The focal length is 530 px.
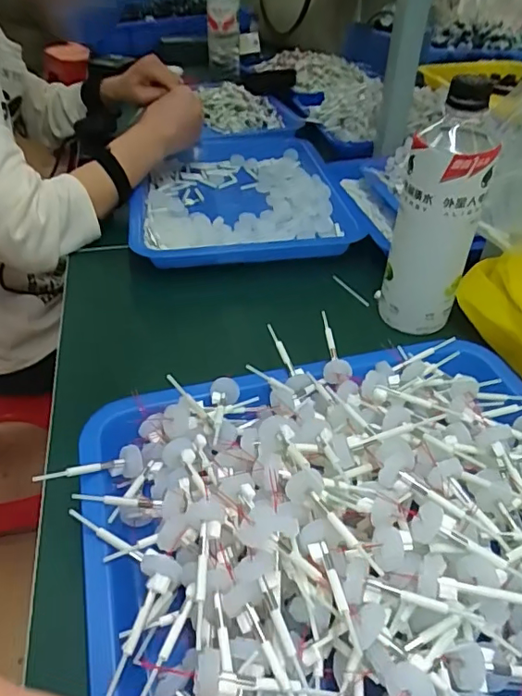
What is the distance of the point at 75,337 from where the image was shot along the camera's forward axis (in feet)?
2.186

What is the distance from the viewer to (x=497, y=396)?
1.320 feet

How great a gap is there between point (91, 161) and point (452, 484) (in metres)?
0.525

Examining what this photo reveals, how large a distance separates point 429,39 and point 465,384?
4.306 feet

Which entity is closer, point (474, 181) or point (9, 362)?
point (474, 181)

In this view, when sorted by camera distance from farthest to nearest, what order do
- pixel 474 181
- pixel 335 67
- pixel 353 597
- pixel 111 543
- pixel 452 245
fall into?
pixel 335 67, pixel 452 245, pixel 474 181, pixel 111 543, pixel 353 597

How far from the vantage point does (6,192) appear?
0.536 meters

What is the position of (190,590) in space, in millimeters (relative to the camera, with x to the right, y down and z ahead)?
(-37, 127, 280)

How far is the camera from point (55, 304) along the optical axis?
2.822ft

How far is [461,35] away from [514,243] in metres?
1.148

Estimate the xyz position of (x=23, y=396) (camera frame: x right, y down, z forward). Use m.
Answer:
(-0.387, 0.079, 0.873)

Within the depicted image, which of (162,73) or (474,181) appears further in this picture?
(162,73)

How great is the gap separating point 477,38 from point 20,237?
1.312 metres

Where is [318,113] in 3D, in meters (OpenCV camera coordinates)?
(0.093, -0.377, 0.860)

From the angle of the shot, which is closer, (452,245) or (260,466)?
(260,466)

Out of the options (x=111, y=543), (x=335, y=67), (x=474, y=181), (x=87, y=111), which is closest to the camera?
(x=111, y=543)

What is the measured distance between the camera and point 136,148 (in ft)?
2.193

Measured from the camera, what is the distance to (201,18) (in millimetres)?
1335

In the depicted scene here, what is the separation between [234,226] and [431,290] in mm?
258

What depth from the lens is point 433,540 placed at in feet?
0.877

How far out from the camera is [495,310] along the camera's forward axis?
0.455 metres

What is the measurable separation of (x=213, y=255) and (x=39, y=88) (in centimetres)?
57.3

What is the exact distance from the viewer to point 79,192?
0.588 m
